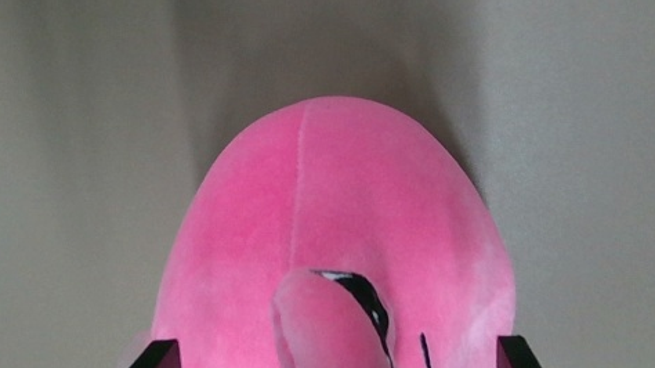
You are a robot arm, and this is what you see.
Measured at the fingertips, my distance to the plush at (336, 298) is 1.0 inches.
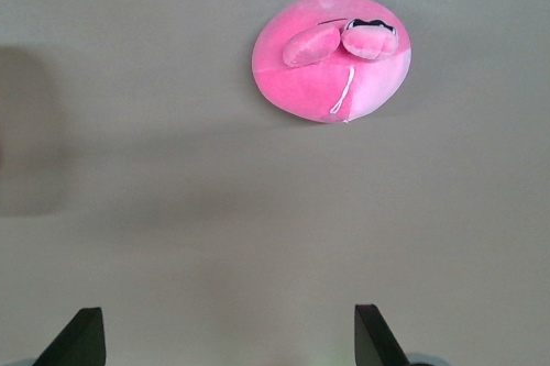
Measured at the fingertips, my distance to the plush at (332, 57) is 13.2 inches.
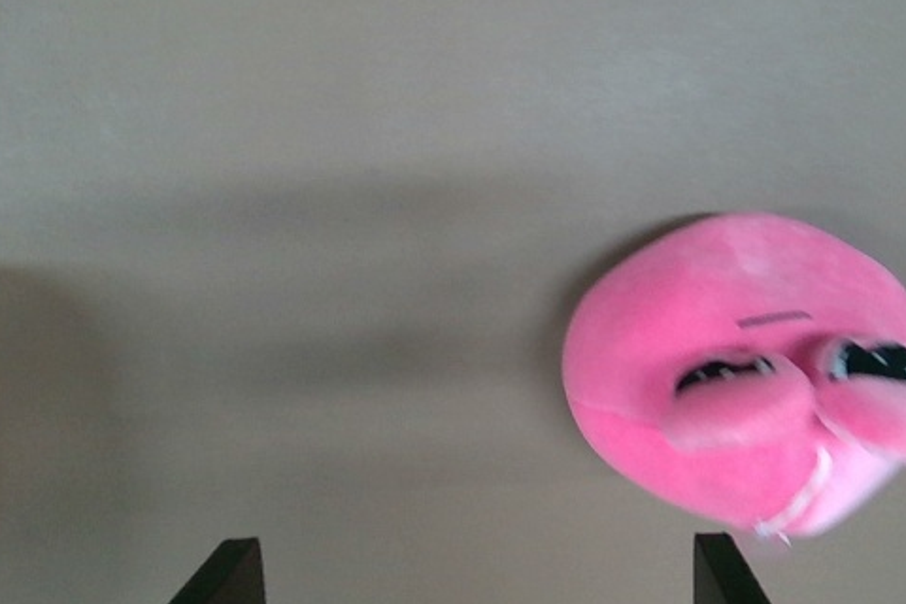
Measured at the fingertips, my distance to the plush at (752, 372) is 6.5 inches.
